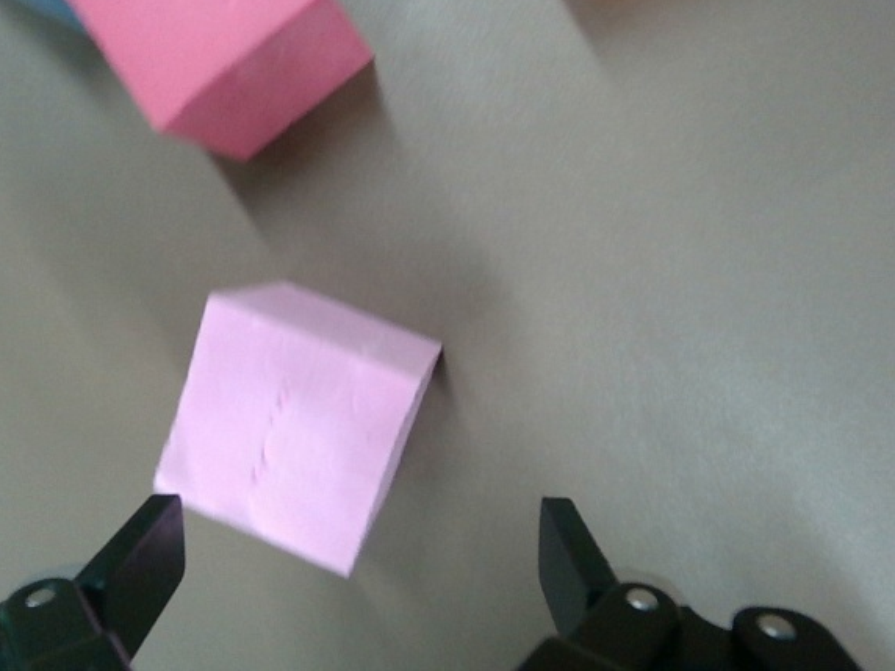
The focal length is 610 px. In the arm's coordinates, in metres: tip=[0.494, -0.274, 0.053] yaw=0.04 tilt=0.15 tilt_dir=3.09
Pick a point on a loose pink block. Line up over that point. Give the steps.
Loose pink block: pixel (298, 421)
Where the gripper would land: (361, 529)
Error right in the picture ~ -0.017 m
Error up in the picture ~ 0.031 m
Picture right, in the arm's axes = (cos(yaw), sin(yaw)) = (cos(0.04), sin(0.04)) = (0.999, 0.040)
Picture up, in the arm's axes = (-sin(yaw), cos(yaw)) = (-0.040, 0.999)
Move = error right * picture right + error up * picture up = -0.017 * (0.999, 0.040) + 0.031 * (-0.040, 0.999) = (-0.018, 0.030) m
Target = tip + move = (0.494, -0.274) + (-0.018, 0.030) = (0.476, -0.244) m
Length of the move = sqrt((-0.018)**2 + 0.030**2) = 0.035 m
Already lined up (within 0.02 m)? 0.035 >= 0.02, so no
